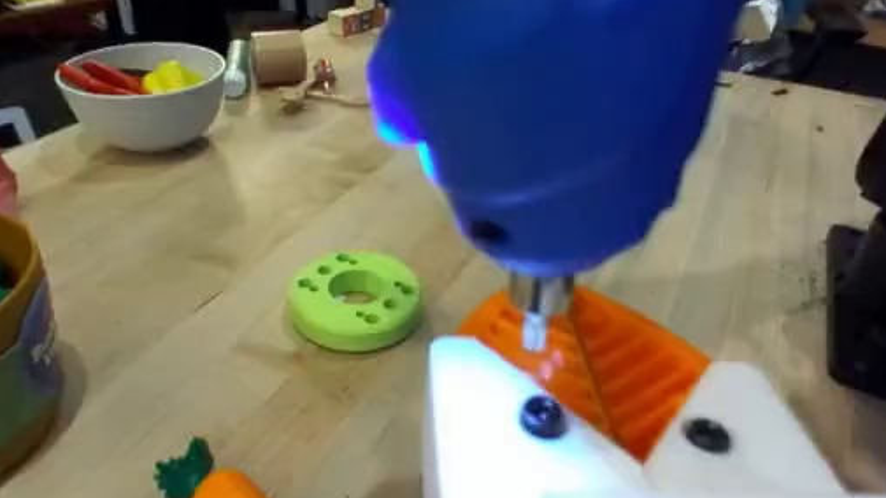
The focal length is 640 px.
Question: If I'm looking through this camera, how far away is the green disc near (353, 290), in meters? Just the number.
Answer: 0.443

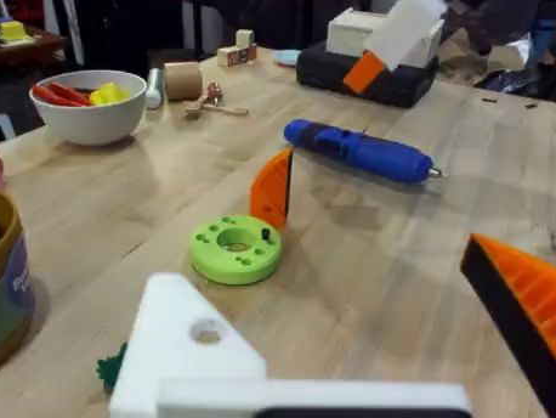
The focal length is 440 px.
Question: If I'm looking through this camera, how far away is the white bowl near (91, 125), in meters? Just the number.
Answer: 0.564

